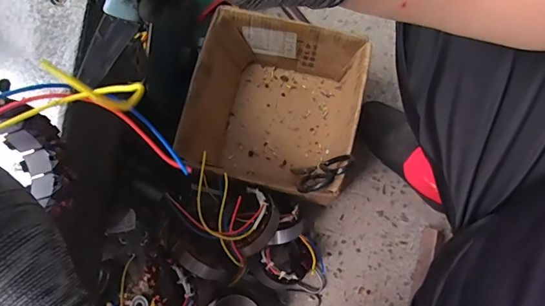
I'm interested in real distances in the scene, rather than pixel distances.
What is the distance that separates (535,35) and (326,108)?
0.54 meters

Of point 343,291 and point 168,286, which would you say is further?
point 343,291

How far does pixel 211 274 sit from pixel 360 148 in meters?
0.39

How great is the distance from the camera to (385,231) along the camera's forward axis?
794 millimetres

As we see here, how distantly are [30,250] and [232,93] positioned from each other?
2.091 ft

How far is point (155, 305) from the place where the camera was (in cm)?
69.8

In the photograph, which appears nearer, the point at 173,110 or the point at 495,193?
the point at 495,193

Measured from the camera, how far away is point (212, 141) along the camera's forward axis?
0.79m

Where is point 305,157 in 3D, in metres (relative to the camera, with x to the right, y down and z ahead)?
(0.067, 0.010, 0.816)

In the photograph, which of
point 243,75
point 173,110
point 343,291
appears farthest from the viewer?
point 243,75

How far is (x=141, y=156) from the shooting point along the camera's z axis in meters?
0.72

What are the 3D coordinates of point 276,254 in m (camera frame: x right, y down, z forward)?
(0.007, 0.192, 0.764)

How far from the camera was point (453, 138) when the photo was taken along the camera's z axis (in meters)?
0.41

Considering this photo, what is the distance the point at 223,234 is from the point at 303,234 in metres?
0.25

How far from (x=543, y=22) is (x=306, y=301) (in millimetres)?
611

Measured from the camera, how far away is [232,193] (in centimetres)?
66.8

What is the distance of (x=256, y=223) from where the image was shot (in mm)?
612

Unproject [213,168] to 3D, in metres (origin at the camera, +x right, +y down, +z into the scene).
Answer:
(-0.110, 0.030, 0.756)

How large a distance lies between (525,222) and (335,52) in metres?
0.50

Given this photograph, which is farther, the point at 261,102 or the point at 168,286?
the point at 261,102

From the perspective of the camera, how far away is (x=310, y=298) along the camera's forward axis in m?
0.76

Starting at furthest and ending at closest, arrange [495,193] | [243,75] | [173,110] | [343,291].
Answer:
1. [243,75]
2. [343,291]
3. [173,110]
4. [495,193]

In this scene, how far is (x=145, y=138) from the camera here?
28.7 centimetres
